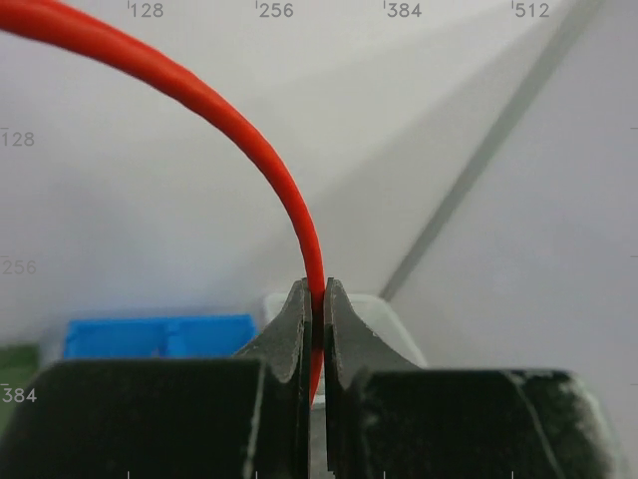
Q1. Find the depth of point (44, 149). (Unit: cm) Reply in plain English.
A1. The z-distance from the camera to point (44, 149) is 46.2 cm.

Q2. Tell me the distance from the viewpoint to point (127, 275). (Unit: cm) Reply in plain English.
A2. Judging by eye, point (127, 275) is 64.1 cm from the camera.

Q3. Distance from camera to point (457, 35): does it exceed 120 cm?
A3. no

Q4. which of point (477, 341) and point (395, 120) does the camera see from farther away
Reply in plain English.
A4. In terms of distance to the camera, between point (477, 341) and point (395, 120) the larger belongs to point (477, 341).

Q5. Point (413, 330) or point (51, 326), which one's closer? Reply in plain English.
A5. Comparing point (51, 326) with point (413, 330), the nearer to the camera is point (51, 326).

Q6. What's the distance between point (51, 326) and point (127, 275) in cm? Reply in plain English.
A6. The straight-line distance between point (51, 326) and point (127, 275) is 14.7 cm.

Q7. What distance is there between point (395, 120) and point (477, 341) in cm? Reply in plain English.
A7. In the real scene, point (395, 120) and point (477, 341) are separated by 53.6 cm, point to point.

